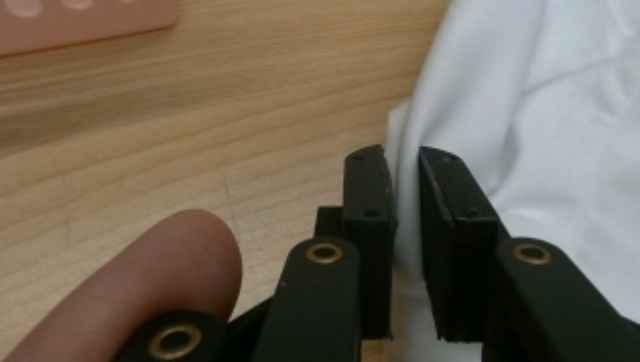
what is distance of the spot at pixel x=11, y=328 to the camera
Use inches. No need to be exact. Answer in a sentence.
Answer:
I'd estimate 5 inches.
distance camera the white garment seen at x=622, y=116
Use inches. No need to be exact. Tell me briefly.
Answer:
Close to 6 inches.
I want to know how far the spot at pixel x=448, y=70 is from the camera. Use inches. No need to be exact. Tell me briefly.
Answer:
Approximately 6 inches.
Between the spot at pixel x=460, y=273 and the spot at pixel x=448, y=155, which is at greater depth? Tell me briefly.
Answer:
Probably the spot at pixel x=448, y=155.
